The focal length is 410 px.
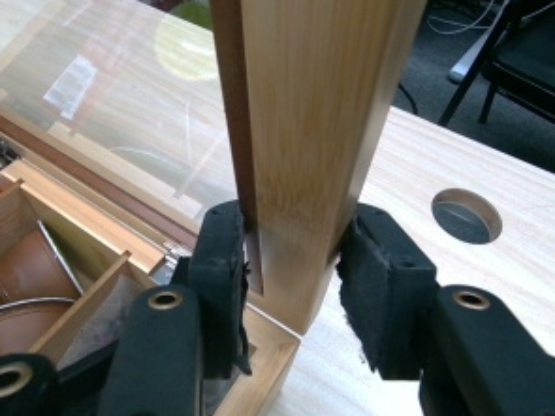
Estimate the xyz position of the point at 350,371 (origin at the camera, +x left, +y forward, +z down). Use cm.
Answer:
(-4.0, 22.5, 8.9)

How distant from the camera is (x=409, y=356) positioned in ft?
0.254

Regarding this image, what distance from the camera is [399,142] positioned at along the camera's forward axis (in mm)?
343

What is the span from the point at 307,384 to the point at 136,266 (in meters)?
0.114

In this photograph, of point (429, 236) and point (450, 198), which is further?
point (450, 198)

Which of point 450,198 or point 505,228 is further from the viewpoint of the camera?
point 450,198

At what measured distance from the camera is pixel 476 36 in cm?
169.1

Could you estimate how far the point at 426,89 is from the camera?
145.2 cm

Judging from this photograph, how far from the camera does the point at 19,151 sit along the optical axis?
19.6 cm

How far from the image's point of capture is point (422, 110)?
1.379m

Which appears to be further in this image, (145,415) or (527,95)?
(527,95)

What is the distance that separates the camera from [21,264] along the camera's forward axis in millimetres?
181

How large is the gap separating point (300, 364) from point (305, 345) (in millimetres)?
11

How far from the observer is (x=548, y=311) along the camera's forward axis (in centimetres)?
26.0

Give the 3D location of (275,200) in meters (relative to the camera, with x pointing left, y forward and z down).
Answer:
(0.000, 0.083, -0.002)

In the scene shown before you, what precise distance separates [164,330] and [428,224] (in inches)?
10.35

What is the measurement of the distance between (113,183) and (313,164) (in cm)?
13.8

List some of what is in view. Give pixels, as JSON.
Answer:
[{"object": "clear glossy pane", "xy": [104, 95]}]
